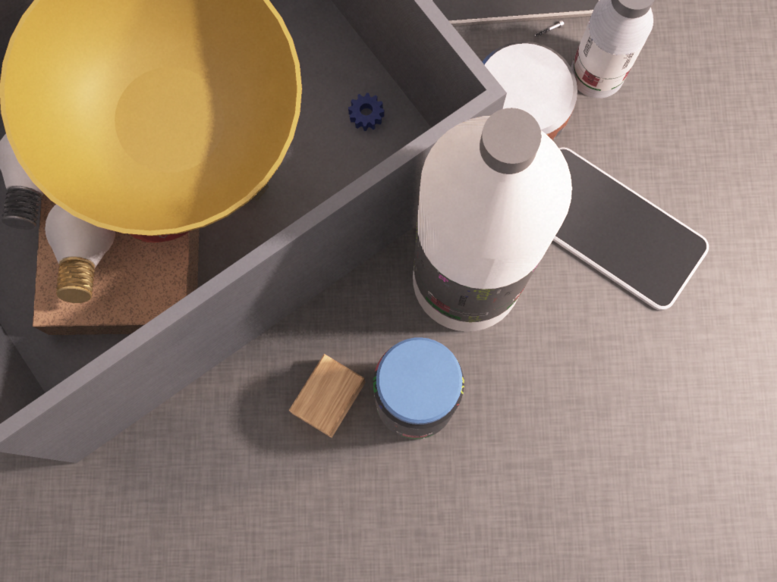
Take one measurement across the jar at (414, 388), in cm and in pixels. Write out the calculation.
Actual span ≈ 6.0 cm
Edges: (374, 393), (463, 383)
Apparent span = sqrt((463 - 374)^2 + (393 - 383)^2) = 90 px
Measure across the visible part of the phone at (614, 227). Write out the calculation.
Actual span ≈ 7.2 cm
Edges: (590, 264), (637, 193)
Apparent span = sqrt((637 - 590)^2 + (264 - 193)^2) = 85 px
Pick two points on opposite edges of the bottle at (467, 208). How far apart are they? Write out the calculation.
Actual span ≈ 8.5 cm
Edges: (420, 181), (544, 253)
Apparent span = sqrt((544 - 420)^2 + (253 - 181)^2) = 143 px
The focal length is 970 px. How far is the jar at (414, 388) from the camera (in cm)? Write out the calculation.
Distance = focal length * actual span / apparent span = 970 * 6.0 / 90 = 64.7 cm
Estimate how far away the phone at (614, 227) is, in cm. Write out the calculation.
Distance = focal length * actual span / apparent span = 970 * 7.2 / 85 = 82.2 cm
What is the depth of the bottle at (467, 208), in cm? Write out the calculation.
Distance = focal length * actual span / apparent span = 970 * 8.5 / 143 = 57.7 cm
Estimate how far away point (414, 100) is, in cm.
81.3
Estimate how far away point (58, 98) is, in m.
0.671
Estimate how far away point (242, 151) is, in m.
0.689
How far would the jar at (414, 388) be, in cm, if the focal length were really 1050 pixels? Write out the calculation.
Distance = focal length * actual span / apparent span = 1050 * 6.0 / 90 = 70.0 cm
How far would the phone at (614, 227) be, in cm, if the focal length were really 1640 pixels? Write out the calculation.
Distance = focal length * actual span / apparent span = 1640 * 7.2 / 85 = 138.9 cm
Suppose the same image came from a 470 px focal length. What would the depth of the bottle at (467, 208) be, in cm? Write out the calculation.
Distance = focal length * actual span / apparent span = 470 * 8.5 / 143 = 27.9 cm
